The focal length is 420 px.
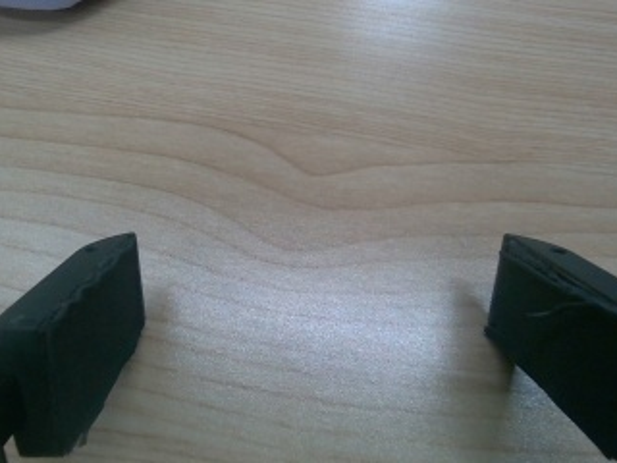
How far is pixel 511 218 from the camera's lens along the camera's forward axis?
0.394 feet

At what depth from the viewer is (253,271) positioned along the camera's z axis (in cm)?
10.8

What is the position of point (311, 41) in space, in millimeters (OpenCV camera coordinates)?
(1, -68, 150)

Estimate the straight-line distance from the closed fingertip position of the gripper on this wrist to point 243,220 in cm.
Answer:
2.1

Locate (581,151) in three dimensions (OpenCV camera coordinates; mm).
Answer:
(83, -24, 133)

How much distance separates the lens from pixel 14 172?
0.117 metres

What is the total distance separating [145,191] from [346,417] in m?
0.079

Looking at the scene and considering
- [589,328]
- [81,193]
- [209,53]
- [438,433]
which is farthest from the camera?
[209,53]

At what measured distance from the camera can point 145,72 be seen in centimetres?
13.8

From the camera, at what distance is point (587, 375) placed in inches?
2.67

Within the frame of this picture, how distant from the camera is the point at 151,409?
0.091 meters

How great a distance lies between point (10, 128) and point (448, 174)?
0.135m

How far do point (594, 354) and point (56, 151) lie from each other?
0.138 m

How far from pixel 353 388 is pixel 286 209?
4.9 centimetres

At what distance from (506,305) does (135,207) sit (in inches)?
3.70

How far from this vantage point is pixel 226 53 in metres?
0.145

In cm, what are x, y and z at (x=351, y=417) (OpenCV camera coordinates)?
(0.9, 4.1, 9.3)

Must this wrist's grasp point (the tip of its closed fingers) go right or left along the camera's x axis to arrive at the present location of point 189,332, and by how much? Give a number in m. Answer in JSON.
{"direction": "left", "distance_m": 0.030}

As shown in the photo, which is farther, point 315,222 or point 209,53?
point 209,53

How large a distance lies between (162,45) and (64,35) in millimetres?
37

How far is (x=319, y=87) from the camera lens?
0.456ft

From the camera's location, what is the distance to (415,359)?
3.95 inches

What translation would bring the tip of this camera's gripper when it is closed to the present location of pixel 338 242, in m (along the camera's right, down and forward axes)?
(0.007, -0.004, 0.000)

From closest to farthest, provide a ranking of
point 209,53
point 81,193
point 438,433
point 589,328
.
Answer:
point 589,328 < point 438,433 < point 81,193 < point 209,53

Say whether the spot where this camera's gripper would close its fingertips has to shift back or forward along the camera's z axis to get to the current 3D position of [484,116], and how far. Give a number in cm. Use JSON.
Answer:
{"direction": "forward", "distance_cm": 2.5}

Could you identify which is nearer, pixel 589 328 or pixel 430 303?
pixel 589 328
